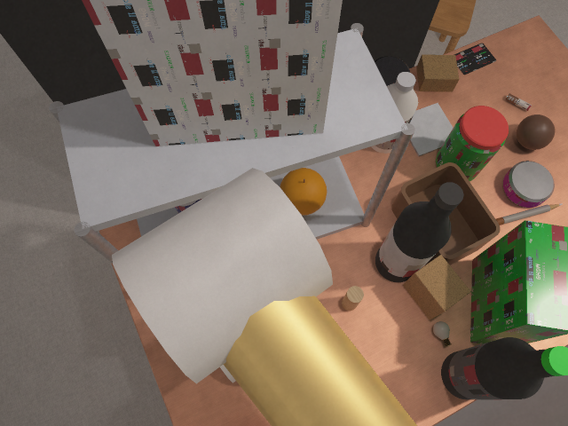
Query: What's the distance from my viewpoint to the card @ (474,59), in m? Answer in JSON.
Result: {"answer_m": 1.005}
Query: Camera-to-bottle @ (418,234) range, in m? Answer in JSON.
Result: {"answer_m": 0.640}
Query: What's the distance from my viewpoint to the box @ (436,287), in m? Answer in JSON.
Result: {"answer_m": 0.740}
